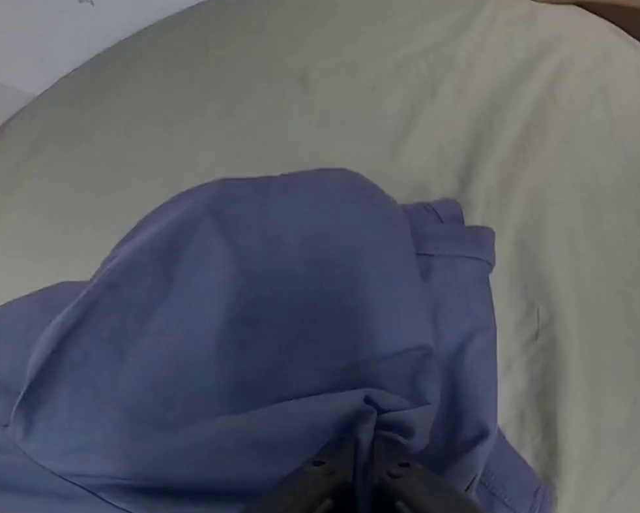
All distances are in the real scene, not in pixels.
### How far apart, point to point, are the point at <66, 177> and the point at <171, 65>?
23.2 centimetres.

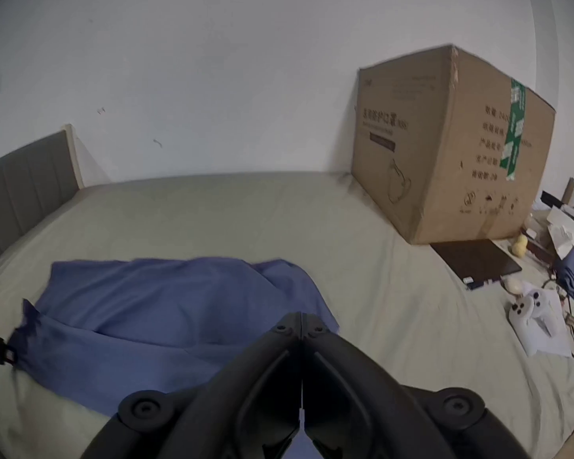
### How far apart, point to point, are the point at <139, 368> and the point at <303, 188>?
73.5 centimetres.

